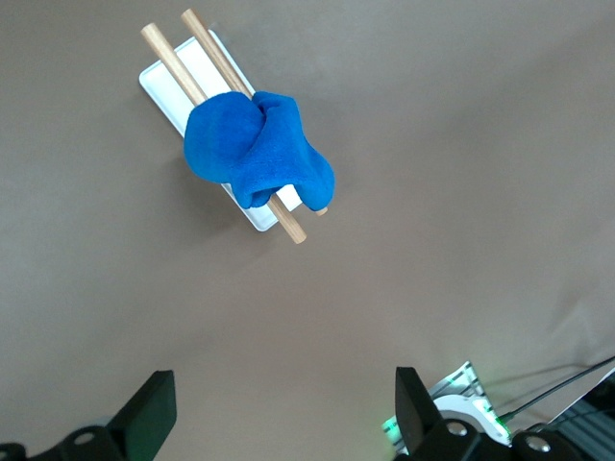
Which way is the towel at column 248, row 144 from the gripper, left or right?
Answer:
Left
Using the camera on my hand, how far up or down is the towel from where I point (mm)?
Answer:
Up by 123 mm
tcp to the towel along the approach axis, how far
[mm]
Answer:
150 mm
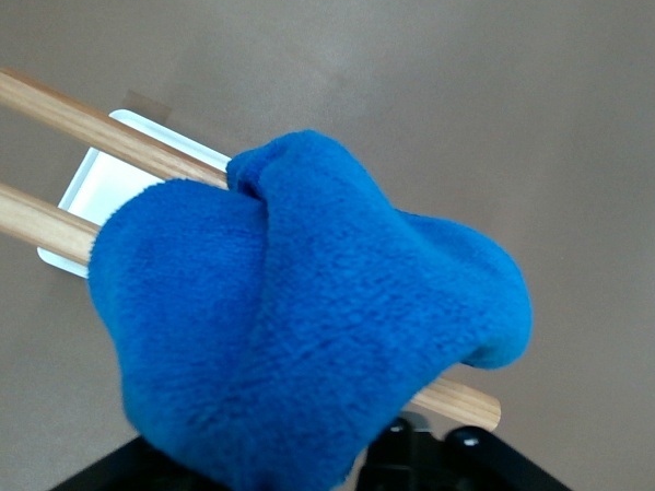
Using the camera on my hand, how far up or down is the towel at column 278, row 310 from where I point (mm)?
Answer:
Up by 53 mm
